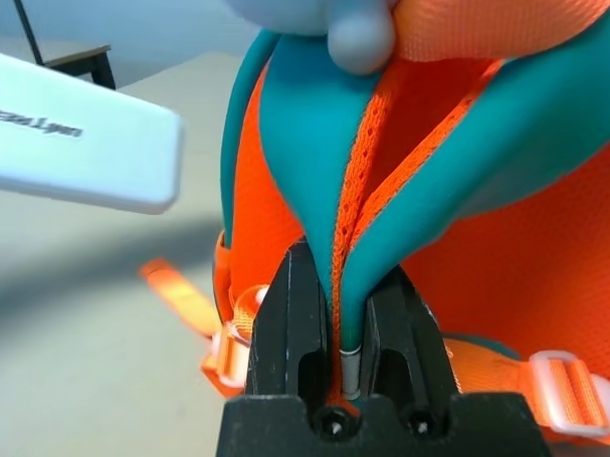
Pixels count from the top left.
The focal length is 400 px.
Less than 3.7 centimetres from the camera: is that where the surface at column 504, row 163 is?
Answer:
No.
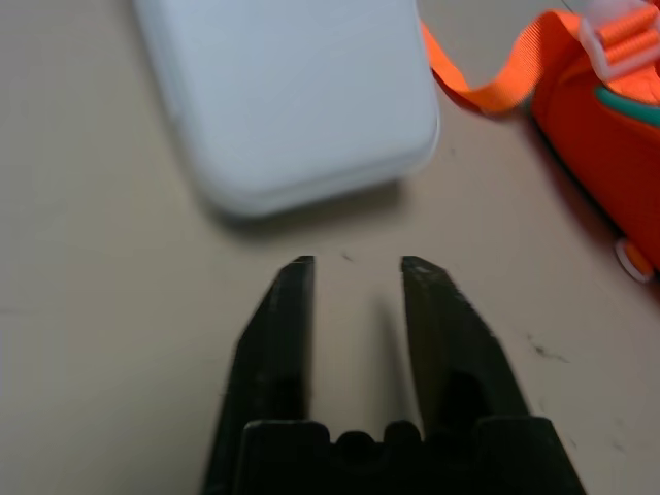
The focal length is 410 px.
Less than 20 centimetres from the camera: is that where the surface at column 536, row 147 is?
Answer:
No.
